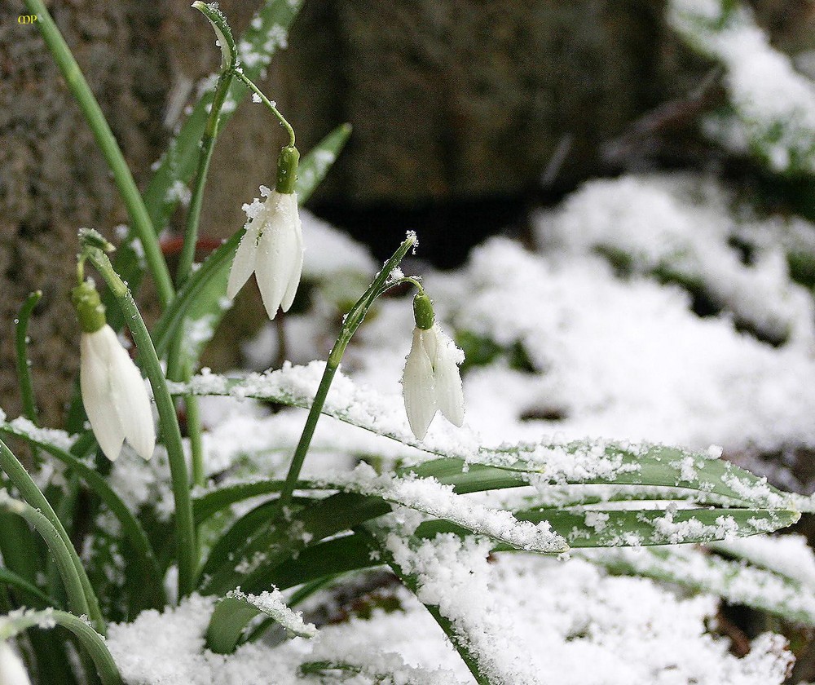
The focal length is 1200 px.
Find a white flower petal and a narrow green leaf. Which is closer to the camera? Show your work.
White flower petal: pixel (100, 390), depth ≈ 20.0 cm
Narrow green leaf: pixel (524, 456), depth ≈ 23.5 cm
Comparison: 20.0 < 23.5
Answer: white flower petal
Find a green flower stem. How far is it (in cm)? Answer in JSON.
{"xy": [190, 257], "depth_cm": 26.8}
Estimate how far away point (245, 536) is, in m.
0.26
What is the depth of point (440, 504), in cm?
22.7
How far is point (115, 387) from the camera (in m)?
0.20
